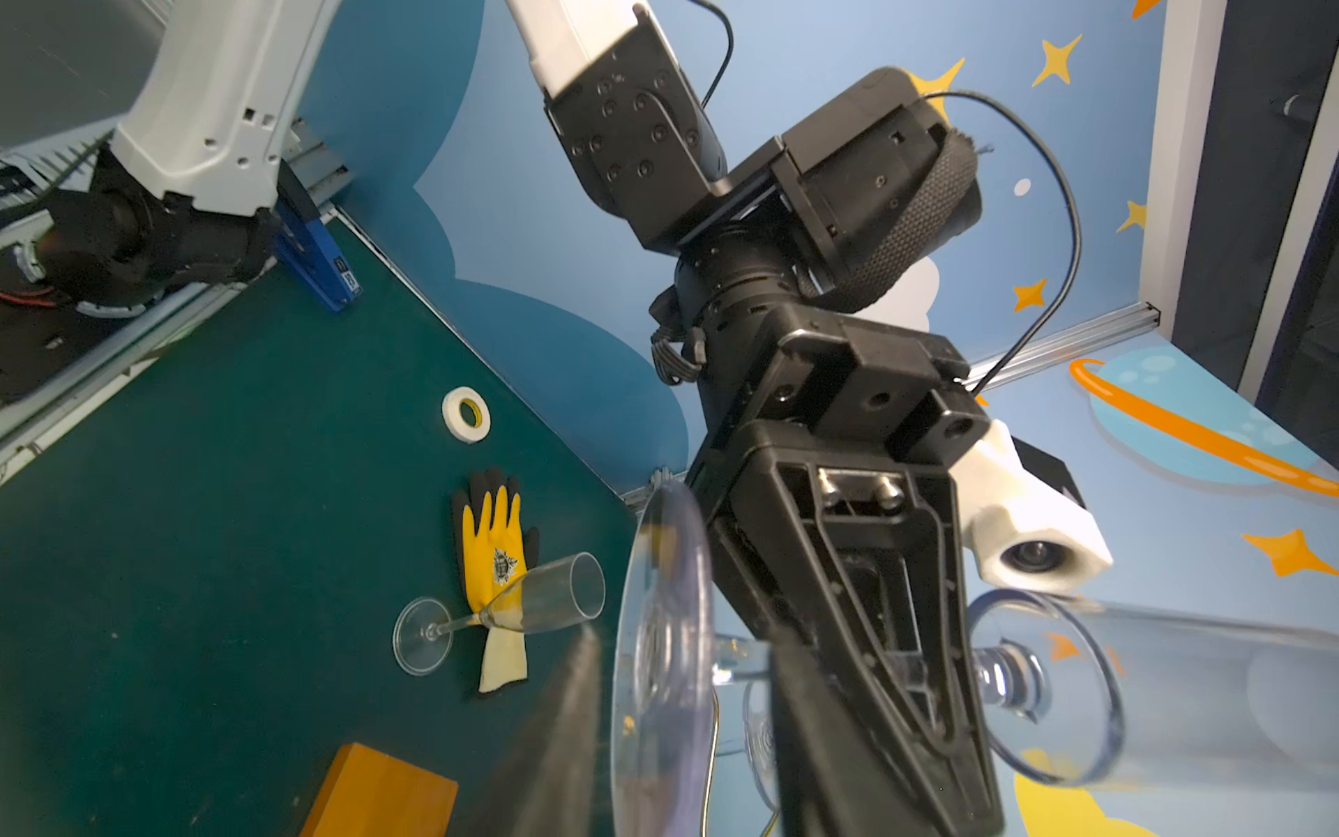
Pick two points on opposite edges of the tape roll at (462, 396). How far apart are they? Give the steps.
Real span ≈ 7.7 cm
Edges: (454, 389), (479, 440)
Span in pixels = √((479 − 454)² + (440 − 389)²) = 57 px
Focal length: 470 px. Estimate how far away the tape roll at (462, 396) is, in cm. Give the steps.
Depth = focal length × real span ÷ span in pixels = 470 × 7.7 ÷ 57 = 63.5 cm
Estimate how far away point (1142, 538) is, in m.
0.583
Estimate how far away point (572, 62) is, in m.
0.207
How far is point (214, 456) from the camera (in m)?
0.395
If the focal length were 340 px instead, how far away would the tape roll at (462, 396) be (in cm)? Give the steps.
Depth = focal length × real span ÷ span in pixels = 340 × 7.7 ÷ 57 = 45.9 cm
